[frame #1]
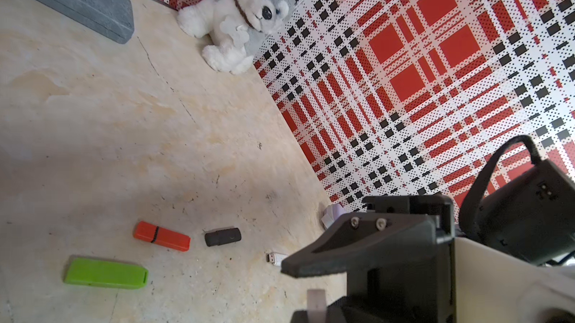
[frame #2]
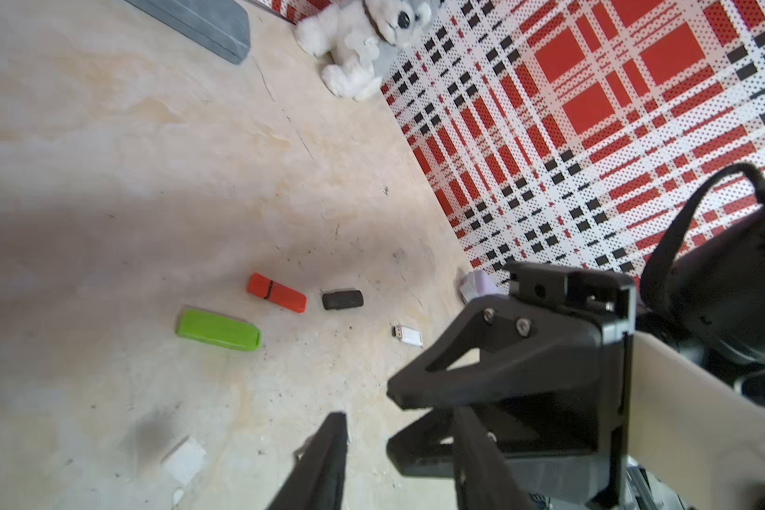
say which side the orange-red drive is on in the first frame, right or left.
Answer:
Left.
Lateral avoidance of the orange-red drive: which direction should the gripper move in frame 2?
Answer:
Right.
